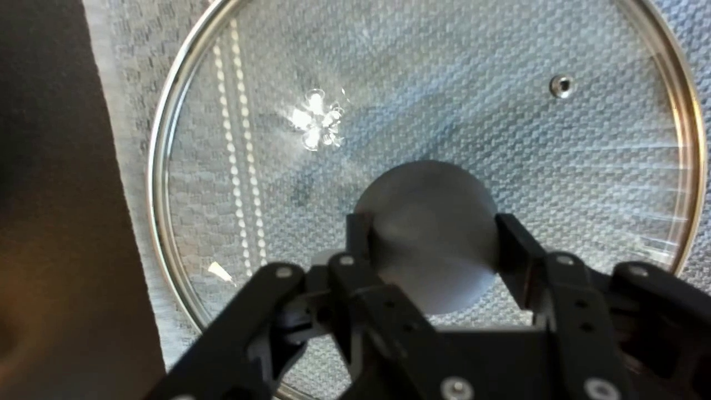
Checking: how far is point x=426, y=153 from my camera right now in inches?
About 7.7 inches
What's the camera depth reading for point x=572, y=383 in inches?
About 2.8 inches
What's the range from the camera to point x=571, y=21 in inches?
About 7.0 inches
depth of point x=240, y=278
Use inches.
About 8.5 inches
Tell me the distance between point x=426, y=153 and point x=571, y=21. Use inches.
About 3.3 inches
